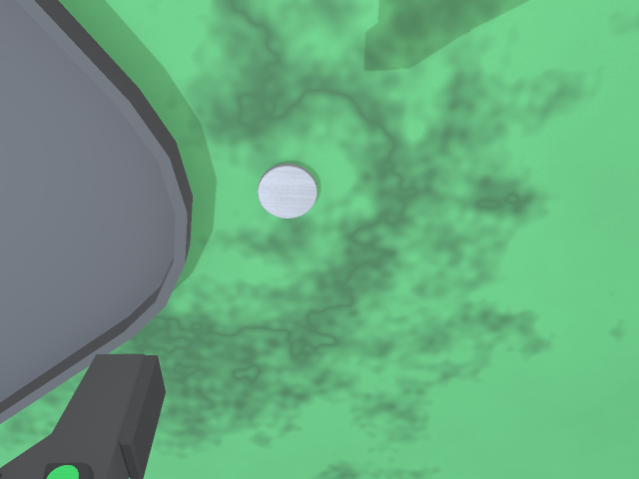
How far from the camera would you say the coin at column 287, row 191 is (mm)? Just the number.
186
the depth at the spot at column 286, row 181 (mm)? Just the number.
184
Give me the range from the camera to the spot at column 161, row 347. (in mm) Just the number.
220
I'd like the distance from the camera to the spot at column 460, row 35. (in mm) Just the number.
166
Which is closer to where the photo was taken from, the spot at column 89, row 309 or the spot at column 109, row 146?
spot at column 109, row 146
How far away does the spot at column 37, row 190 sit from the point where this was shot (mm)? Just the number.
182
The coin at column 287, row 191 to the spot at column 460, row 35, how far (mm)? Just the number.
67
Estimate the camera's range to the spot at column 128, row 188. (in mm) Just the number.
183
